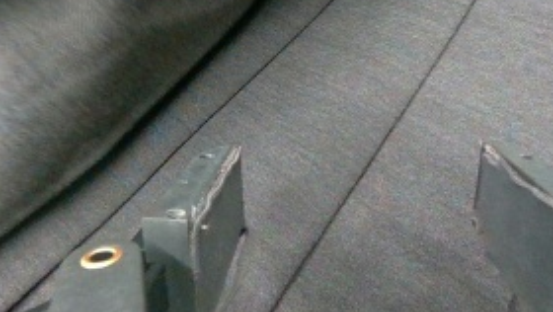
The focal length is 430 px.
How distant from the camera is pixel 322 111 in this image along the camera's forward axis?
0.161m

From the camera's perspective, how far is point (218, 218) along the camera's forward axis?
0.084 m

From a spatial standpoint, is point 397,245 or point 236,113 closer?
point 397,245

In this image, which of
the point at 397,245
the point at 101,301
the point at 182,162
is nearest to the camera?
the point at 101,301

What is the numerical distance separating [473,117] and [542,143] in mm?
24

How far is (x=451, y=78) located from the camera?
154mm

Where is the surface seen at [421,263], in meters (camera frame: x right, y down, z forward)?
(0.043, 0.032, 0.124)

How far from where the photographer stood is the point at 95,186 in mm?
171

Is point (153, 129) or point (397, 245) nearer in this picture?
point (397, 245)

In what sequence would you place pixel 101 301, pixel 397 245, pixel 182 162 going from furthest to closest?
pixel 182 162
pixel 397 245
pixel 101 301

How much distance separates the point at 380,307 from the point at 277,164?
60mm

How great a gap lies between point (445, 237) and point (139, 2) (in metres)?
0.133

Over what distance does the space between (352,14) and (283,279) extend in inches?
4.55

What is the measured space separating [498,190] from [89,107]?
141 mm

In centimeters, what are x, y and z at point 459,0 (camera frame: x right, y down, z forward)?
(7.7, -6.6, 17.2)

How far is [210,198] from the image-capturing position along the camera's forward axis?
3.17 inches

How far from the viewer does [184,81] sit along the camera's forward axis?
7.39 inches

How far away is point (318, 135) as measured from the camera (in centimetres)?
15.6

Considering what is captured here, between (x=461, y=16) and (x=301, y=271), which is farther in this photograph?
(x=461, y=16)

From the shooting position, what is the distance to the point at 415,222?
13.1cm

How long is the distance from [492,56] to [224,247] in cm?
12.6

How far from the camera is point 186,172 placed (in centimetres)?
8.9

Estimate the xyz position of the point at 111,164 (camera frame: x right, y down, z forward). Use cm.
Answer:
(-6.3, 0.3, 17.4)
